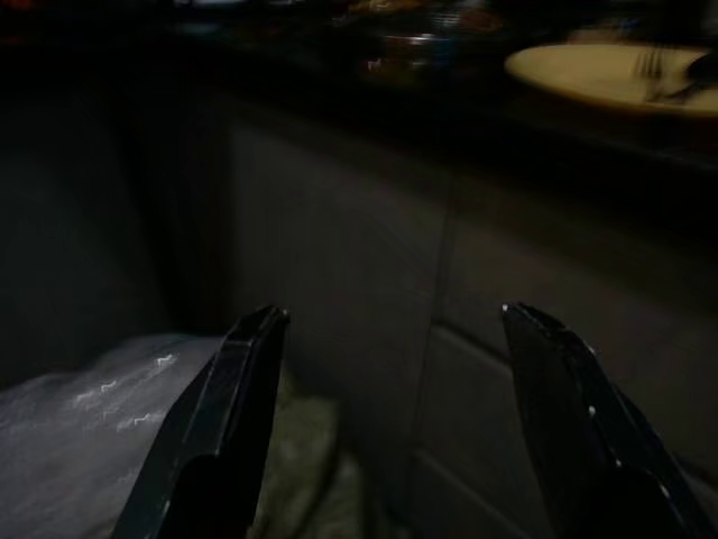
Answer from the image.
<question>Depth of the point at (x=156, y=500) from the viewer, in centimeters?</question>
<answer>around 6.2 centimeters</answer>
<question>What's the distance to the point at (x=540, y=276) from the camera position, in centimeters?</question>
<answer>around 38.8 centimeters</answer>
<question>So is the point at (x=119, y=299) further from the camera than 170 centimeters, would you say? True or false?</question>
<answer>false</answer>
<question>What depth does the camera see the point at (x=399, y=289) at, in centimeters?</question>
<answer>around 52.7 centimeters</answer>
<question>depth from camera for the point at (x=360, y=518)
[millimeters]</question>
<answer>around 609 millimeters</answer>
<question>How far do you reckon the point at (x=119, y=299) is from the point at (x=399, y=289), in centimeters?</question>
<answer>around 55.3 centimeters</answer>
